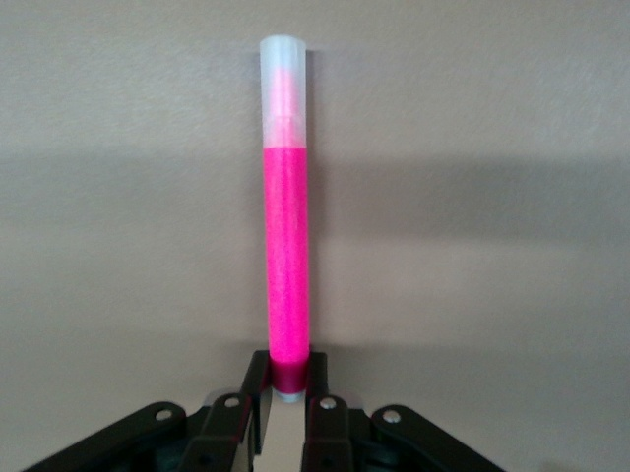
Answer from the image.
the pen tip-to-tip length: 12.9 cm
gripper opening for the pen: 1.5 cm
the pen observed depth: 13.5 cm
